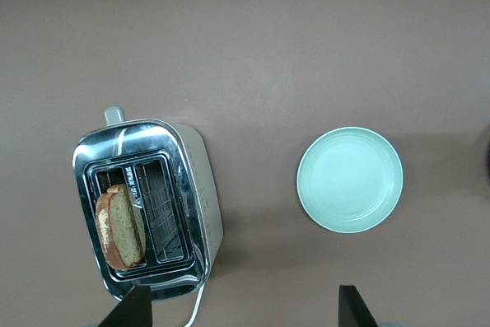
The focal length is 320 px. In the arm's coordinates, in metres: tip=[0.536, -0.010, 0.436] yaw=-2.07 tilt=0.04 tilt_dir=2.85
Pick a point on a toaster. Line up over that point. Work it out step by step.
Toaster: at (190, 202)
Spot straight below the gripper: (258, 173)
Offset right in the image ≈ -0.090 m
Offset up in the image ≈ -0.010 m
Image right, in the arm's axes = (cos(yaw), sin(yaw)) = (cos(-2.07), sin(-2.07)) = (-0.479, -0.878)
Image up, in the arm's axes = (-sin(yaw), cos(yaw)) = (0.878, -0.479)
Move = offset right × image right + offset up × image up = -0.090 × (-0.479, -0.878) + (-0.010) × (0.878, -0.479) = (0.034, 0.084) m
Goal = tip + move = (0.536, -0.010) + (0.034, 0.084) = (0.570, 0.074) m
Distance to move = √(0.034² + 0.084²) = 0.091 m
Already lined up (within 0.02 m)? 0.091 ≥ 0.02, so no
